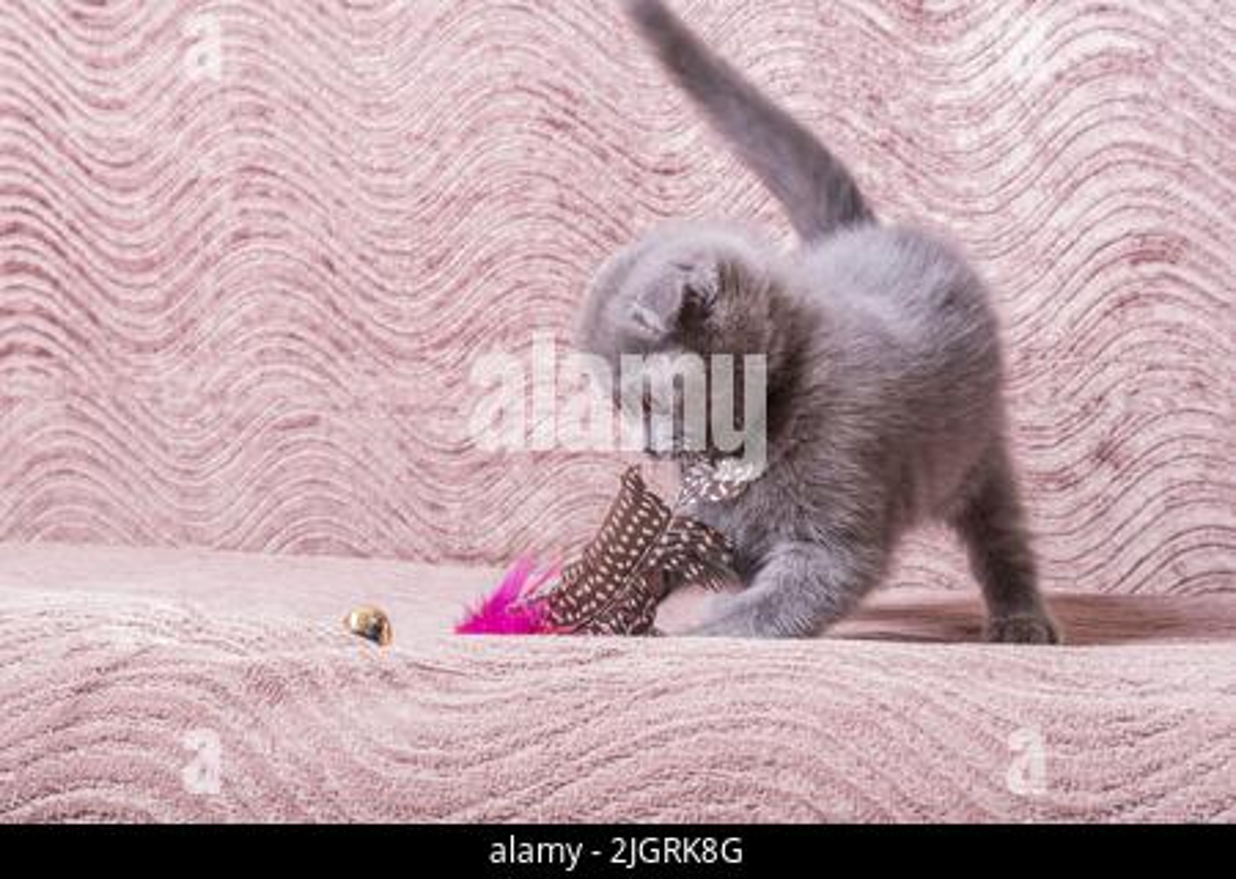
Along the camera's viewing axis, the feather cat toy is 33 inches out.
Looking through the camera, the pink feather is about 33 inches away.
Looking at the surface at (850, 495) and the surface at (531, 490), what sits nearer the lens is the surface at (850, 495).
